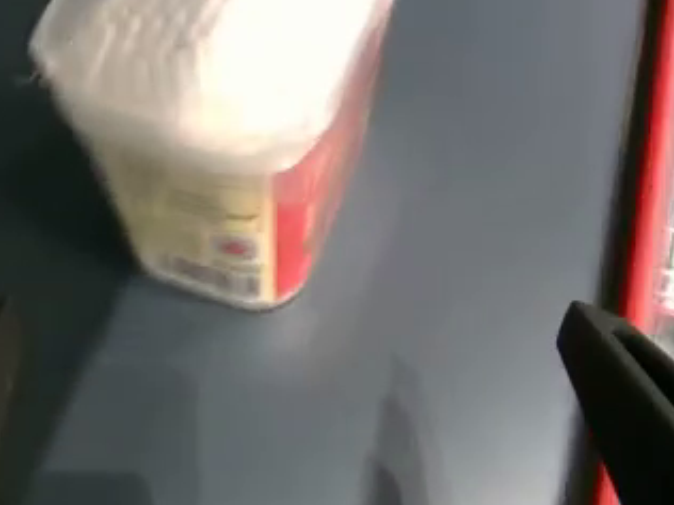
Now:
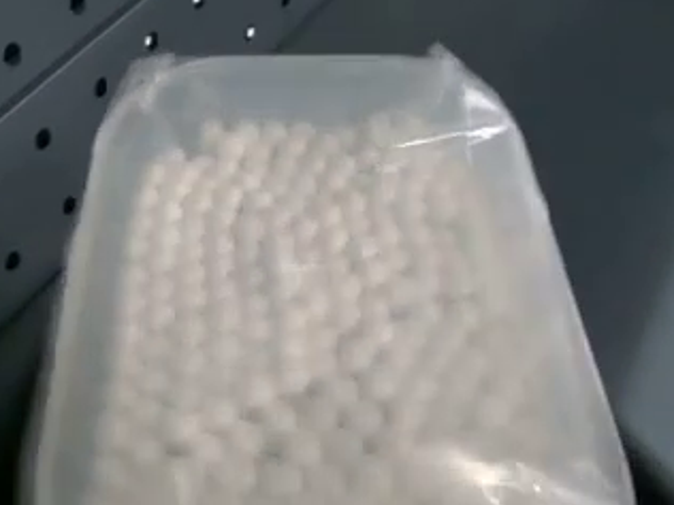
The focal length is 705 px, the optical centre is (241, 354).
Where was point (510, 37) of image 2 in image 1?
out of view
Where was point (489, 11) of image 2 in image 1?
out of view
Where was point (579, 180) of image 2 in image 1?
out of view
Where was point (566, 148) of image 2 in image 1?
out of view
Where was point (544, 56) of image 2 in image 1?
out of view
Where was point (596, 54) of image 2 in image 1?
out of view
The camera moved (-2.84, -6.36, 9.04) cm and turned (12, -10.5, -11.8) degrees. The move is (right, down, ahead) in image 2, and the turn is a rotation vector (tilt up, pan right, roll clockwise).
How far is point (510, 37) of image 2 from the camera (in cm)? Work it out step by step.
Same point in image 1: out of view, so can't triangulate
Estimated depth ≈ 26.7 cm
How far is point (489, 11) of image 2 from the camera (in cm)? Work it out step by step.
Same point in image 1: out of view, so can't triangulate
Estimated depth ≈ 28.2 cm
